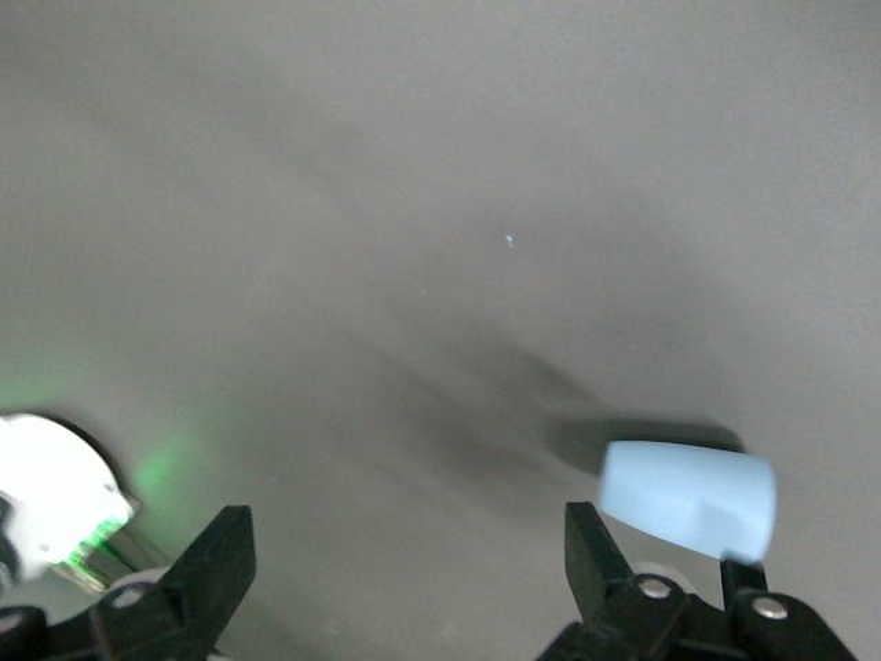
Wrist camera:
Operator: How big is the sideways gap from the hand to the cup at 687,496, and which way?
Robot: 17.9 cm to the right.
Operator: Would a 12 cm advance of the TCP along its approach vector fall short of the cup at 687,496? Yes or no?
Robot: Yes.
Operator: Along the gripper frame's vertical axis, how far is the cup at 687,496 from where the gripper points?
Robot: 6.7 cm down.
